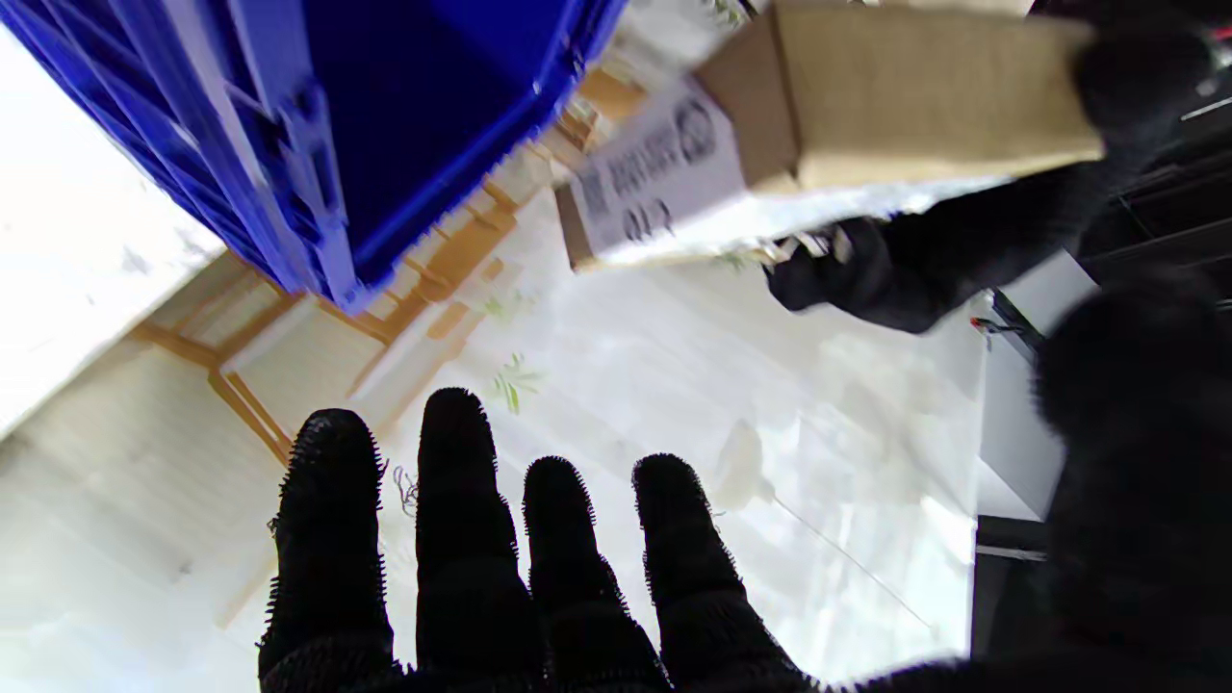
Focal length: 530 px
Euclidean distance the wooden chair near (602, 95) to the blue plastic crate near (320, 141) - 93.1 cm
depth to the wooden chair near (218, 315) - 58.0 cm
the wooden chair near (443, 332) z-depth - 63.9 cm
